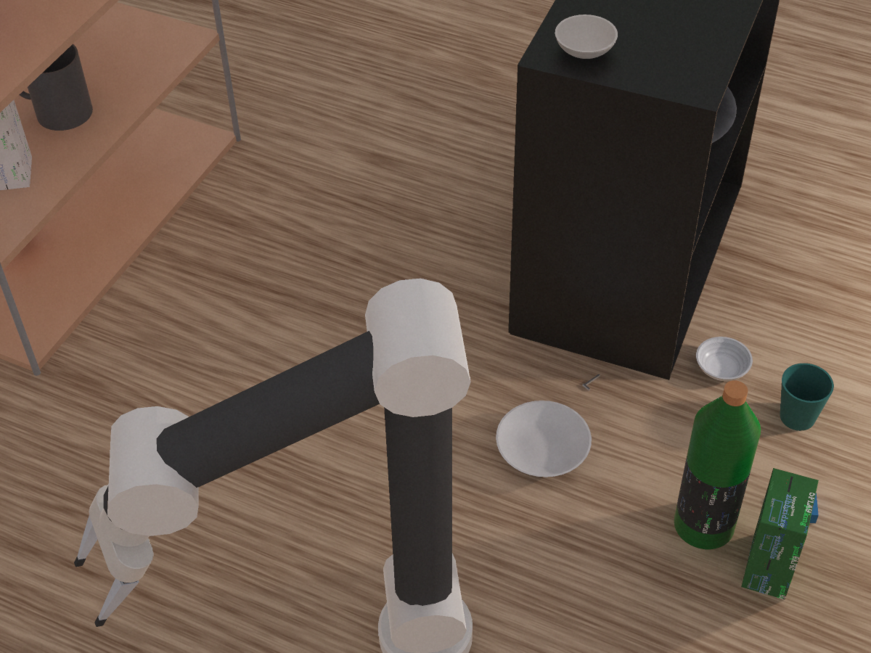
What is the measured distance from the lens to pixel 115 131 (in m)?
2.20

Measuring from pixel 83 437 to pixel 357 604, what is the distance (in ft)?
1.74

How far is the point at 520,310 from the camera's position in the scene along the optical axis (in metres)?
2.17

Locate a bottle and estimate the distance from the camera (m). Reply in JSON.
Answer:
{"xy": [717, 469], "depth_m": 1.800}

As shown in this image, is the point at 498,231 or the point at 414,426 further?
the point at 498,231

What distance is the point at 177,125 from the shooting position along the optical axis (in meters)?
2.57

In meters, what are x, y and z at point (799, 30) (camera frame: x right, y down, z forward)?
(0.741, -0.604, 2.756)

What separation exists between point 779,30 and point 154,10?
1.29 metres

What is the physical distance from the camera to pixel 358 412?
1417 millimetres

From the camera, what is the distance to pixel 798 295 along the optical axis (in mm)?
2269

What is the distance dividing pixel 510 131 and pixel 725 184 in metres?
0.41

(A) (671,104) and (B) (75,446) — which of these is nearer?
(A) (671,104)

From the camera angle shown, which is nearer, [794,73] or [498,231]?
[498,231]

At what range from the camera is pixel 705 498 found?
1855 millimetres

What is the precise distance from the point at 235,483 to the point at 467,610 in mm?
420

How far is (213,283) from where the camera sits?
7.583 feet

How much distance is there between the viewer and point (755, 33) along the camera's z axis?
2204 millimetres

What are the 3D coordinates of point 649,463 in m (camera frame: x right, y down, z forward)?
(0.324, 0.207, 2.046)
